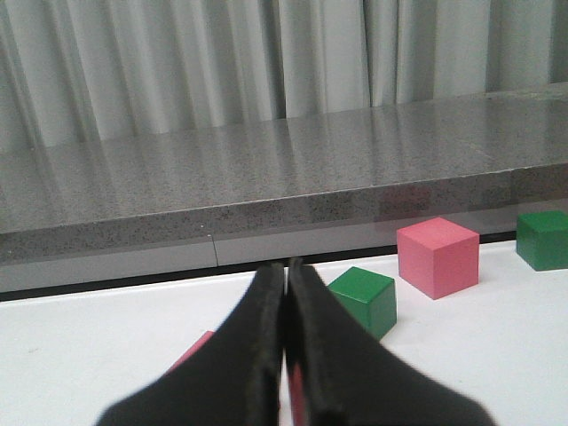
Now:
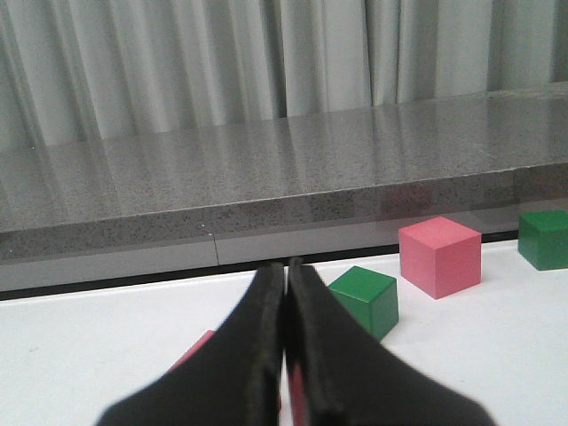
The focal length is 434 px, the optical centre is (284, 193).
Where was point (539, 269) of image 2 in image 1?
[536, 269]
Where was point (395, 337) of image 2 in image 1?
[394, 337]
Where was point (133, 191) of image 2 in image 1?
[132, 192]
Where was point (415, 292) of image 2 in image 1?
[413, 292]
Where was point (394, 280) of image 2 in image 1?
[392, 280]
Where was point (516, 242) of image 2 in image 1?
[514, 243]
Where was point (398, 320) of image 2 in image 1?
[397, 321]
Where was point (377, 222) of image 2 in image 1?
[376, 223]
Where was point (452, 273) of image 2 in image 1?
[450, 274]
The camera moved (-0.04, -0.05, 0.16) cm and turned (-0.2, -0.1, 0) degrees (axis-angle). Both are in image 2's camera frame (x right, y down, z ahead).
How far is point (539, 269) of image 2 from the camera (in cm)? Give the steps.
Same point in image 1: (536, 269)
Lens distortion: small
With the camera's turn undone = (536, 269) rotated by (0.2, 0.1, 0) degrees = (537, 268)
Disparity in x = 537 - 539 = -2 px, too small to triangulate
Depth ~ 48.3 cm
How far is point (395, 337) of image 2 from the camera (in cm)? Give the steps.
Same point in image 1: (394, 337)
Lens distortion: small
With the camera's turn undone = (394, 337) rotated by (0.2, 0.1, 0) degrees = (395, 335)
Disparity in y = 335 - 337 = -2 px, too small to triangulate
Depth ~ 41.1 cm
